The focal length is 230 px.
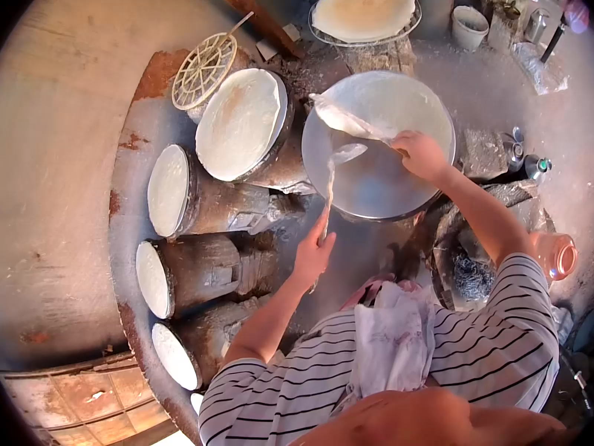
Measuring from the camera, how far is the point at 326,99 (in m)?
0.527

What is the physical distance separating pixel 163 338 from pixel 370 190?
111.9 centimetres

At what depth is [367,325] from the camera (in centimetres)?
22.5

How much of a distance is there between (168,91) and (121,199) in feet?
2.071

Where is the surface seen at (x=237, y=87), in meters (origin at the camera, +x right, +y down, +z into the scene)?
(-0.202, -0.443, 0.642)

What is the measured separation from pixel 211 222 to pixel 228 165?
12.88 inches

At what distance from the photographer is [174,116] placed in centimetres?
108.0

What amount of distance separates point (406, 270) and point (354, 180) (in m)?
0.884

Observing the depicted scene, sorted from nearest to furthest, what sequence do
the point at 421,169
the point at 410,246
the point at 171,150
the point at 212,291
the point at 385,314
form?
the point at 385,314 → the point at 421,169 → the point at 171,150 → the point at 212,291 → the point at 410,246

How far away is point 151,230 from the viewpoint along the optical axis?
115.5 centimetres

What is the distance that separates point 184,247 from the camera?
1.001 m

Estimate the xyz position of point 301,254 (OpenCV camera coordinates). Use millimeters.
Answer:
(8, 62, 441)

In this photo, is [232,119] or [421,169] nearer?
[421,169]

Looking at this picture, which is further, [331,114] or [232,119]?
[232,119]

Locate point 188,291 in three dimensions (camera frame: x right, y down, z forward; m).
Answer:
(-0.509, 0.319, 0.945)

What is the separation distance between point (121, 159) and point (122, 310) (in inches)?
32.54

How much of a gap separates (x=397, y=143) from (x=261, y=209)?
825 mm

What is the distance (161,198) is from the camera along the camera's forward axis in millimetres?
809

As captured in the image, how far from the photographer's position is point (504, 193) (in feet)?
1.373

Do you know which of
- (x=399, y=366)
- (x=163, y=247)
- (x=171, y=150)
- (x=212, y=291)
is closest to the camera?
(x=399, y=366)

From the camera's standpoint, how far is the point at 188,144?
119.7 centimetres

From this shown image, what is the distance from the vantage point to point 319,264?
1.434 ft
